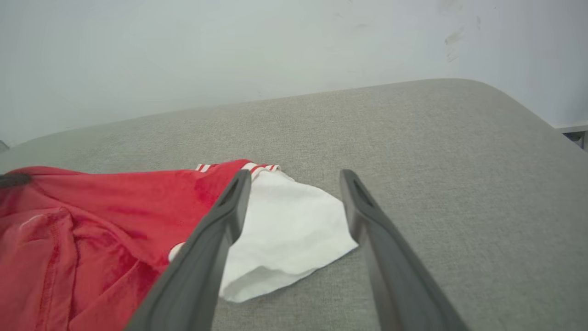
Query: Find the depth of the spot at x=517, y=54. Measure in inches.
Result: The depth of the spot at x=517, y=54 is 19.9 inches.
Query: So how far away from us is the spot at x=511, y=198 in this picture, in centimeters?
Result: The spot at x=511, y=198 appears at a camera distance of 20.3 centimeters.
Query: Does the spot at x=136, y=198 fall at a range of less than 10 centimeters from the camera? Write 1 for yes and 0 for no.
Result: 0
